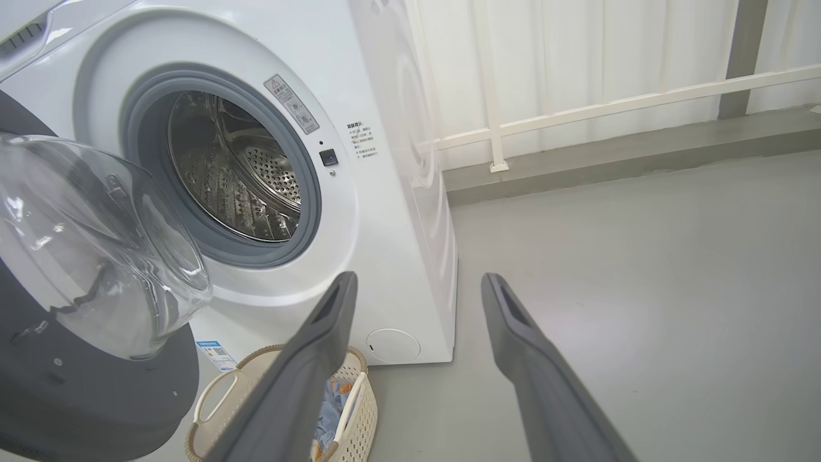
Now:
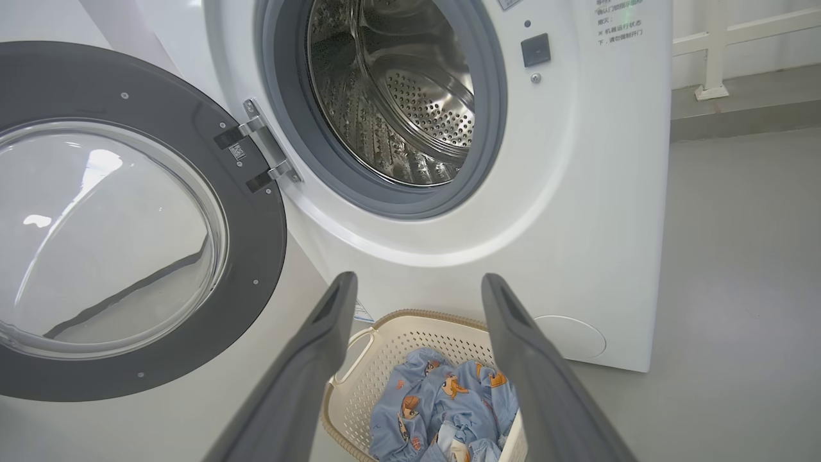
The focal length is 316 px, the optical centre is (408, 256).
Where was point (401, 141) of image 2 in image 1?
[262, 204]
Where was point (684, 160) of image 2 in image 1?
[484, 214]
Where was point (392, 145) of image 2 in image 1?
[254, 208]
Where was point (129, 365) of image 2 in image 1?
out of view
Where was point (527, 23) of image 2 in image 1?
[321, 142]
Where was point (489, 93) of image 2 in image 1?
[306, 182]
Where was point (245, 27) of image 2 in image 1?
[111, 120]
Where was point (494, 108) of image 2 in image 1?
[311, 191]
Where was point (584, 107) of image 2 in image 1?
[360, 191]
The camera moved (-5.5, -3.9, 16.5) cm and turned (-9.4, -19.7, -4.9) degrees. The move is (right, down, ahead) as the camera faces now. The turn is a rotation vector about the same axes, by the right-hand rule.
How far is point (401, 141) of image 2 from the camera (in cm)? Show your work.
In image 1: (262, 204)
Lens distortion: small
Corrected for the turn = (262, 204) rotated by (9.4, 19.7, 4.9) degrees = (383, 148)
Parallax in x = 383 − 401 = -18 px
Pixels from centre = 383 − 408 = -25 px
Depth = (focal length × move right − pixels from centre × move ahead) ÷ parallax = (316 × (-5.5) − (-25) × 16.5) ÷ (-18) = (-1738 − (-412.5)) ÷ (-18) = -1325.5 ÷ (-18) = 73.6 cm
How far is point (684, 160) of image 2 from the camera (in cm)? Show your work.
In image 1: (484, 214)
Lens distortion: too large to triangulate
Depth by eye ≈ 81.8 cm
